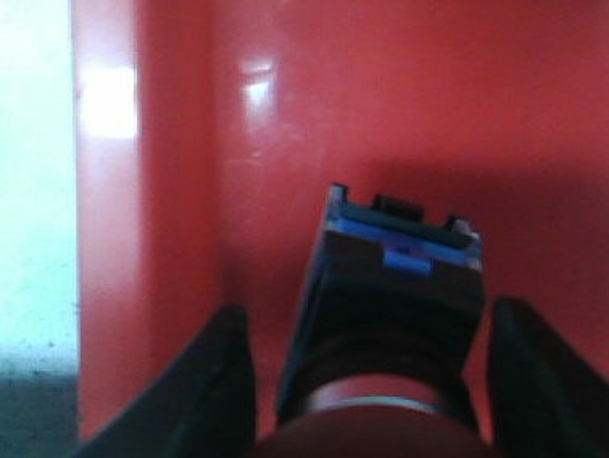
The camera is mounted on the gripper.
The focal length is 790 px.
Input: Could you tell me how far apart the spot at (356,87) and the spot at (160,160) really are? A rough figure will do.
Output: Roughly 2 inches in a straight line.
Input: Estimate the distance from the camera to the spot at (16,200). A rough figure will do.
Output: It's roughly 7 inches from the lens.
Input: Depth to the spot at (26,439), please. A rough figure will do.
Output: Depth: 8 inches.
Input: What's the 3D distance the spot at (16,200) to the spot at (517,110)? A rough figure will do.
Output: Close to 5 inches.
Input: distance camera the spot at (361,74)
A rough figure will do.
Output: 7 inches or so.
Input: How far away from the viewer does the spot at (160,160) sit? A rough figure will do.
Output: The camera is 6 inches from the spot at (160,160).
